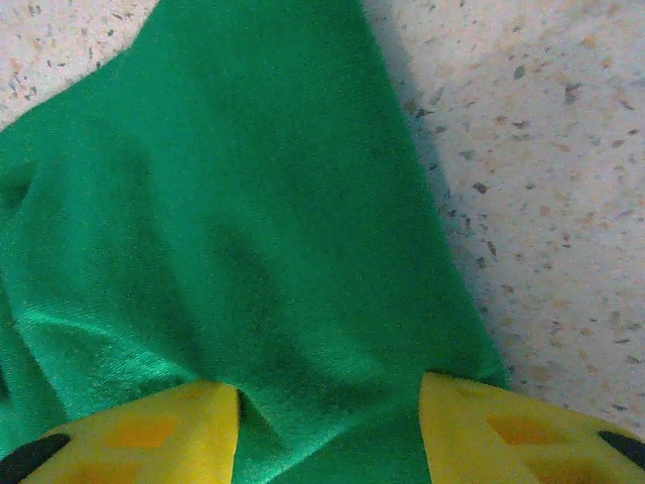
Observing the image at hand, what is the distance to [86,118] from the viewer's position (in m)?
0.11

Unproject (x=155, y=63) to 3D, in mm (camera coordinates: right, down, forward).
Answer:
(-40, -43, 93)

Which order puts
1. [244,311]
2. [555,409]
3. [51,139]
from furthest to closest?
[51,139], [244,311], [555,409]

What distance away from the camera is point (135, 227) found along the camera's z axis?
98mm

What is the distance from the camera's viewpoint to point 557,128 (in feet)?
0.24

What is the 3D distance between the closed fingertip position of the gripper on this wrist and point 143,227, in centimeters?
6.1

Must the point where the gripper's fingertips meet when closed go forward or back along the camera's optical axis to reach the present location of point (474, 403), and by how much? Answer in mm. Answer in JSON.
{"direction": "back", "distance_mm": 20}

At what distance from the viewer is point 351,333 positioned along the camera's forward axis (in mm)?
88

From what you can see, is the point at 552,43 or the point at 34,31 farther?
the point at 34,31

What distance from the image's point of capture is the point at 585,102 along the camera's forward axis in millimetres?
72

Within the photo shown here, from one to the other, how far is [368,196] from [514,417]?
0.164 feet

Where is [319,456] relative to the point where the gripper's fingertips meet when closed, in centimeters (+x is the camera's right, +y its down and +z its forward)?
(-0.2, 1.8, 0.5)

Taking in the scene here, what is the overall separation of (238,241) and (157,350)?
0.03 m

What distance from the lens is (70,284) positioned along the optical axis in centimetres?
9.9

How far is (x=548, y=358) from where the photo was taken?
88 millimetres

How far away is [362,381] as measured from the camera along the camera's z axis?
9.0 cm

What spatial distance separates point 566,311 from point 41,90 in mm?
160

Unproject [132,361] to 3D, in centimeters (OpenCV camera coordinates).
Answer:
(-4.7, 2.8, 9.7)

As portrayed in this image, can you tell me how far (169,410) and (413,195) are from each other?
0.207ft

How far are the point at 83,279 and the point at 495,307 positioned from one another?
10.0cm

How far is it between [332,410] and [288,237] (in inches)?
1.65

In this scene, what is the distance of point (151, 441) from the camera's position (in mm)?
71

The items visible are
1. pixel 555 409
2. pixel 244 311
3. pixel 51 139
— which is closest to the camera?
pixel 555 409

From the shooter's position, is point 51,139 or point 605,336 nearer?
point 605,336

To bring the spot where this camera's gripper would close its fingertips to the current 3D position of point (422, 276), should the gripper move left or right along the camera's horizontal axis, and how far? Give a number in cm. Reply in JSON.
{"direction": "right", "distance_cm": 2.0}

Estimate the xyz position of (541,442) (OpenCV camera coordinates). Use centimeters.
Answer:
(3.7, 3.3, 6.6)
